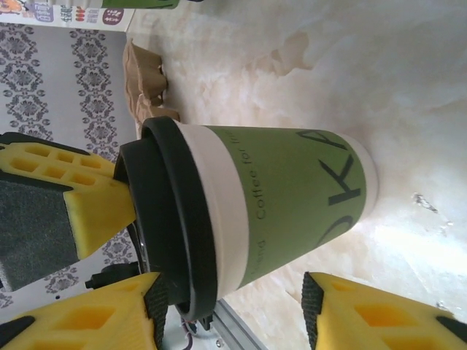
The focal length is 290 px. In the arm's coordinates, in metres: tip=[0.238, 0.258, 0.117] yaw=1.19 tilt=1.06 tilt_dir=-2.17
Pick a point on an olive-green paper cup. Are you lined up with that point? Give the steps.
Olive-green paper cup: at (292, 197)
Spot straight below the gripper: (417, 219)
Offset right in the picture ≈ -0.014 m
Offset up in the picture ≈ 0.021 m
Picture right, in the arm's axes = (cos(yaw), sin(yaw)) = (cos(1.19), sin(1.19)) = (0.372, 0.928)
Picture up, in the arm's axes = (-sin(yaw), cos(yaw)) = (-0.928, 0.372)
Move = offset right × picture right + offset up × picture up = -0.014 × (0.372, 0.928) + 0.021 × (-0.928, 0.372) = (-0.025, -0.005) m
Target = tip + move = (0.238, 0.258) + (-0.025, -0.005) = (0.213, 0.253) m
Distance to move = √((-0.025)² + (-0.005)²) = 0.025 m
Lined up (within 0.02 m)? 0.025 ≥ 0.02, so no
